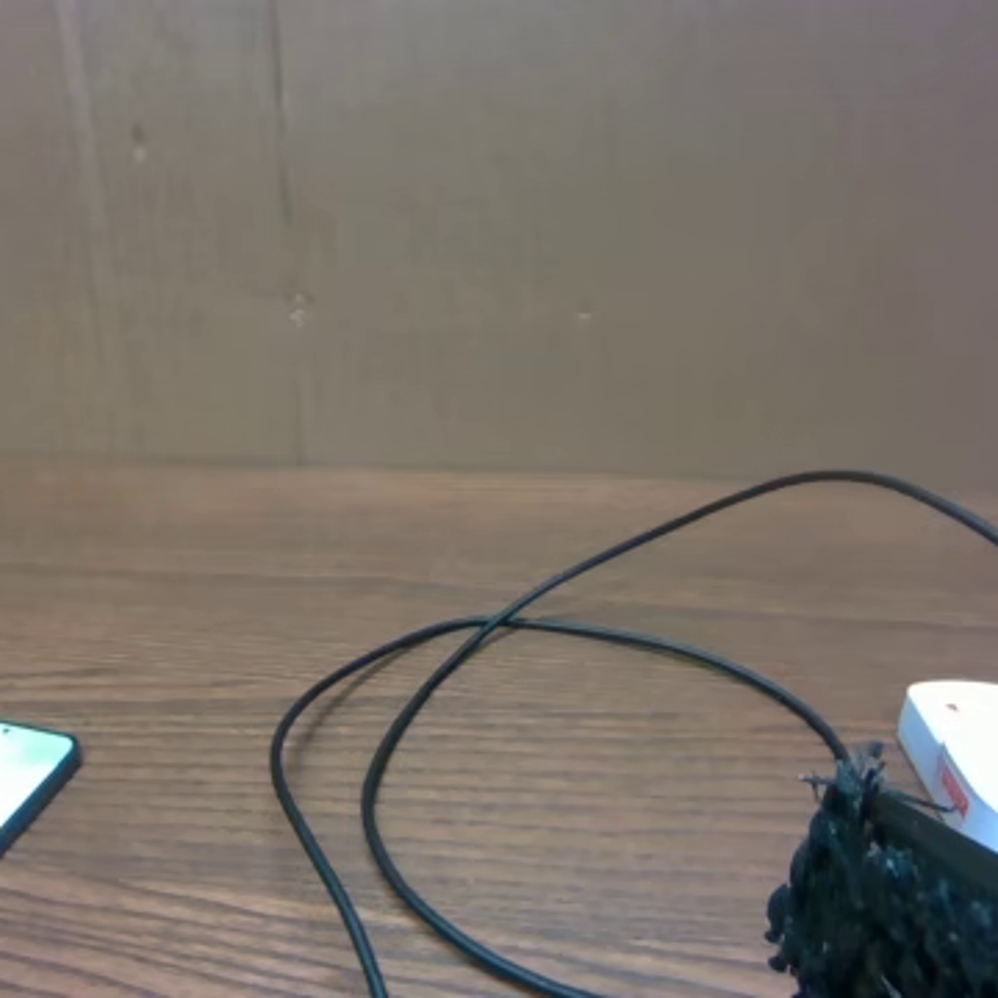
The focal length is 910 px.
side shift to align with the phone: 16cm left.
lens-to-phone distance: 37cm.
